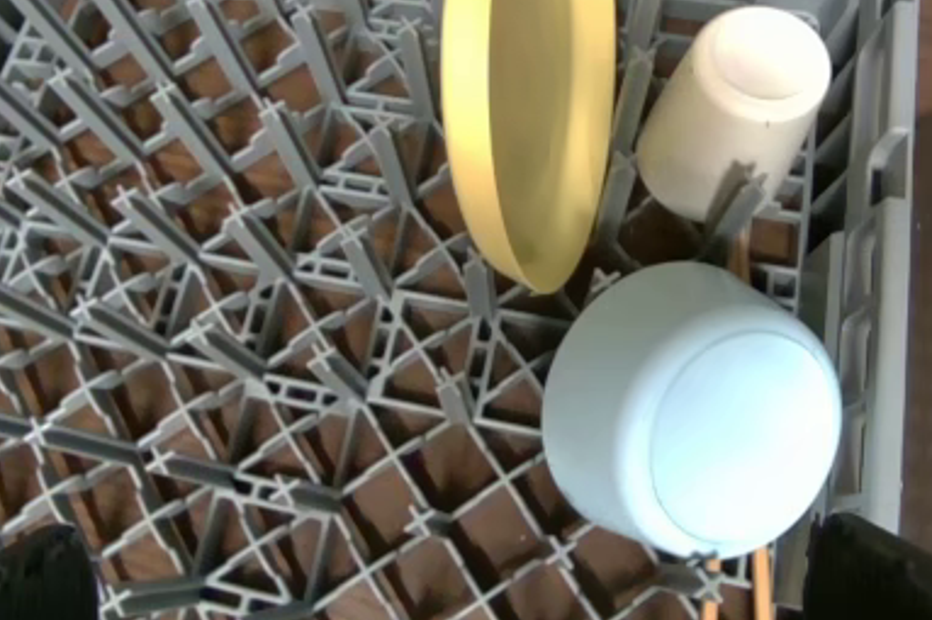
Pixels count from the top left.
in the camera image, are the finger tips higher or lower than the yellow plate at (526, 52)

lower

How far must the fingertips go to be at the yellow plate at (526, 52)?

0.298 meters

